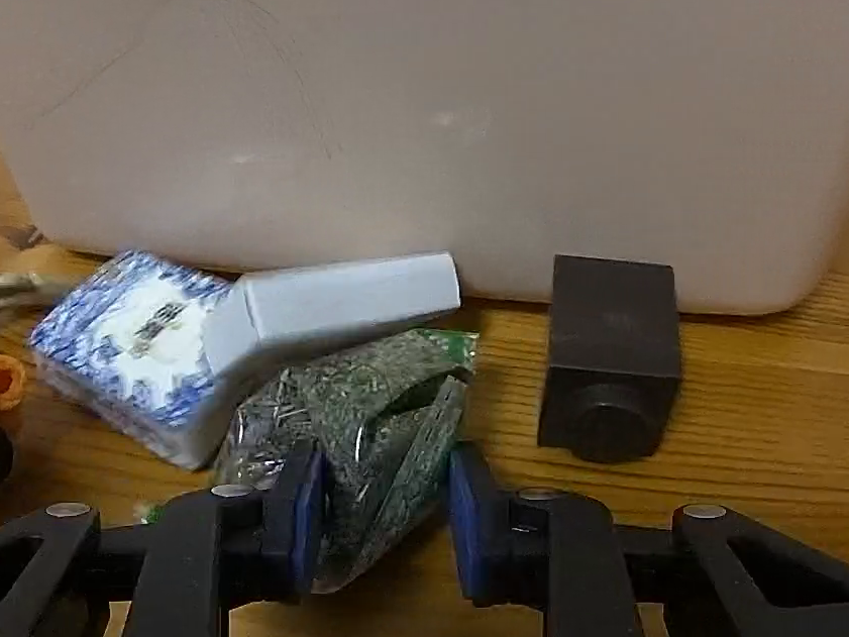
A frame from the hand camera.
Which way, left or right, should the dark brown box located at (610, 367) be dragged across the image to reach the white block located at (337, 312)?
Left

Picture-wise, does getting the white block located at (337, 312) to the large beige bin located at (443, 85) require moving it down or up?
Up

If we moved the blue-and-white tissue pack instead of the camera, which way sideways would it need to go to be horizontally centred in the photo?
Right

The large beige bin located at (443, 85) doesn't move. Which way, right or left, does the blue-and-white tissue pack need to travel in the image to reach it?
Right

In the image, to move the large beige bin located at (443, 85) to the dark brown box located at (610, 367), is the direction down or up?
Down

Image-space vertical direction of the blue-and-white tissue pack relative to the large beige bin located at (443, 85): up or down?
Down

